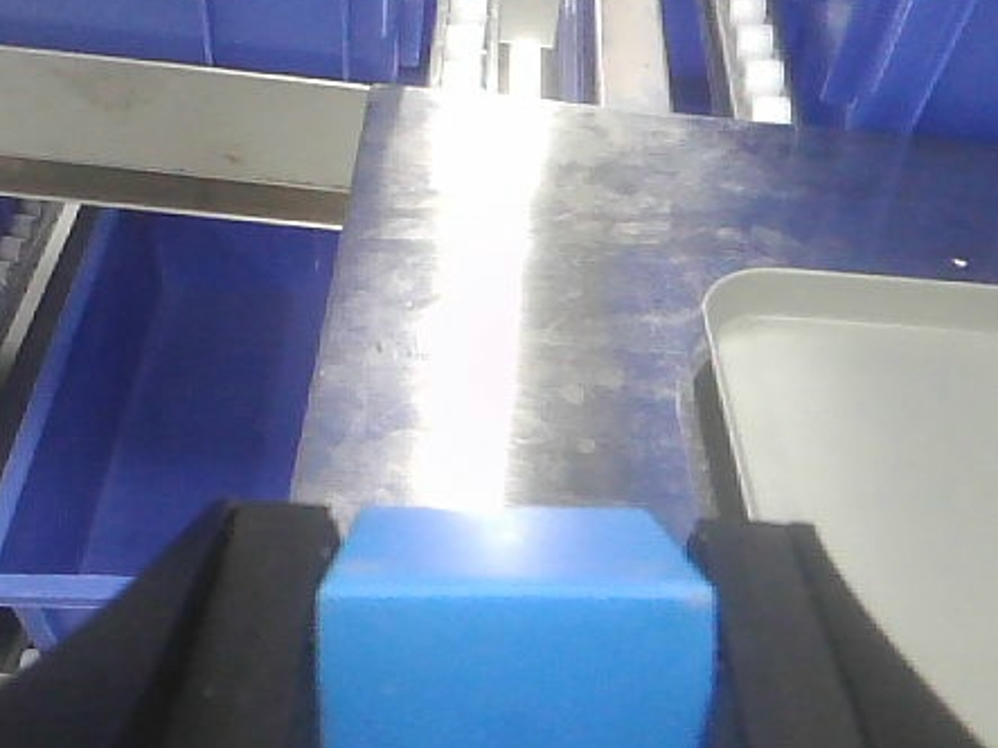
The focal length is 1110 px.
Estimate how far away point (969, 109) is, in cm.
54.9
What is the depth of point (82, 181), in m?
0.626
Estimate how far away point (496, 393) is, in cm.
38.5
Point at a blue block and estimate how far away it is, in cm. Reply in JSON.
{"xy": [517, 726], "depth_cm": 9.2}
